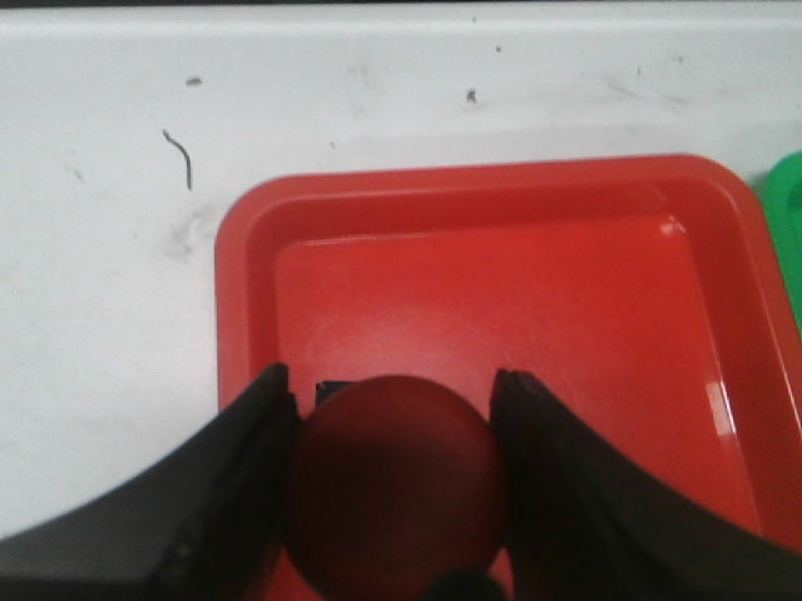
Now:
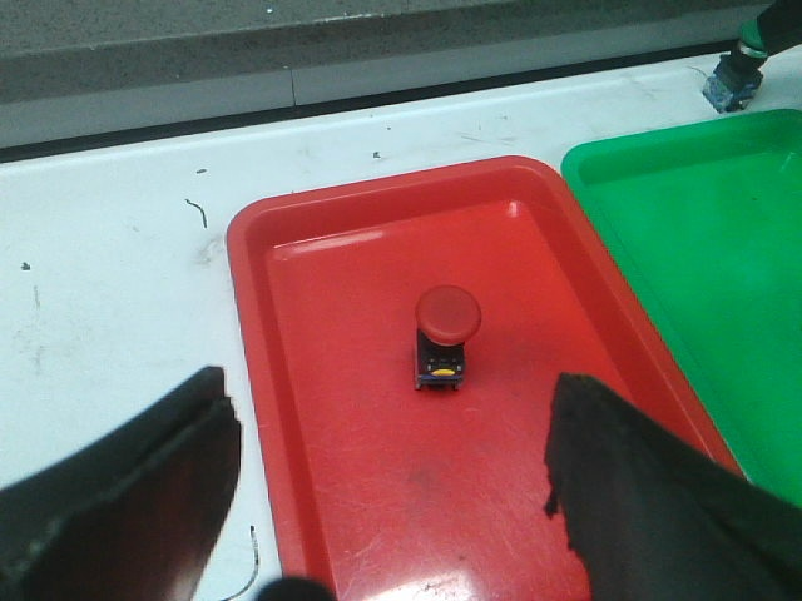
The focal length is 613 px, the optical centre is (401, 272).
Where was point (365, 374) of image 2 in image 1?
hidden
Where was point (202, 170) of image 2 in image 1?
[195, 81]
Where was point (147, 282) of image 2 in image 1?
[89, 276]
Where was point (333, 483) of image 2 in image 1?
out of view
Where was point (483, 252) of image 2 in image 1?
[607, 305]
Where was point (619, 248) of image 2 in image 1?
out of view
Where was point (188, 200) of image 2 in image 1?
[167, 135]
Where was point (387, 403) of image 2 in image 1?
hidden
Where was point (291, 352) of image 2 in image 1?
hidden
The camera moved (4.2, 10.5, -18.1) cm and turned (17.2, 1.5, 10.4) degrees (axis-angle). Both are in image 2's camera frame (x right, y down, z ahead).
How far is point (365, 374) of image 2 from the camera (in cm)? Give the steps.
In image 1: hidden, so can't triangulate
Depth by eye ≈ 41.0 cm
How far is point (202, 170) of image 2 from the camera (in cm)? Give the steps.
In image 1: (195, 81)
Lens distortion: small
Corrected for the turn = (195, 81) rotated by (-17.2, -1.5, -10.4) degrees = (171, 309)
Shift in y = 309 − 170 = 139 px
Pixels from centre = 309 − 272 = 37 px
Depth = (focal length × move down − pixels from centre × move ahead) / shift = (613 × 10.5 − 37 × (-18.1)) / 139 = (6436.5 − (-669.7)) / 139 = 7106.2 / 139 = 51.1 cm
